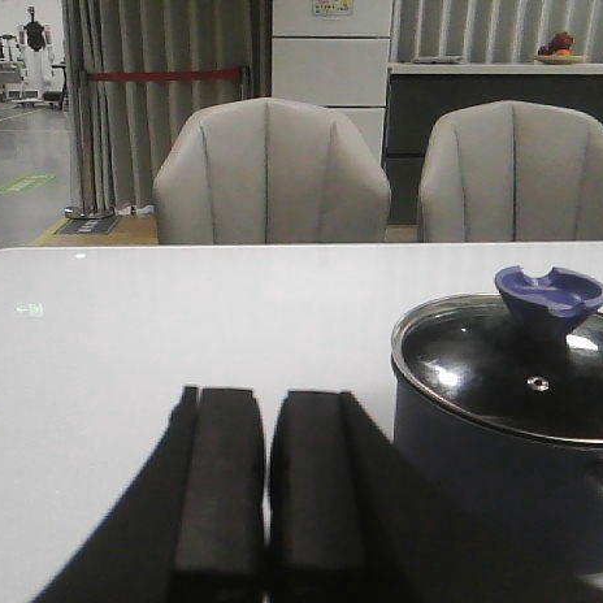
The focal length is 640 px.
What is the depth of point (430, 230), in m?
1.28
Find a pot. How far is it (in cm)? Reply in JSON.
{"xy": [503, 434], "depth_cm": 31.5}
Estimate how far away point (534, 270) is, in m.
0.82
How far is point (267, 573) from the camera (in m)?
0.08
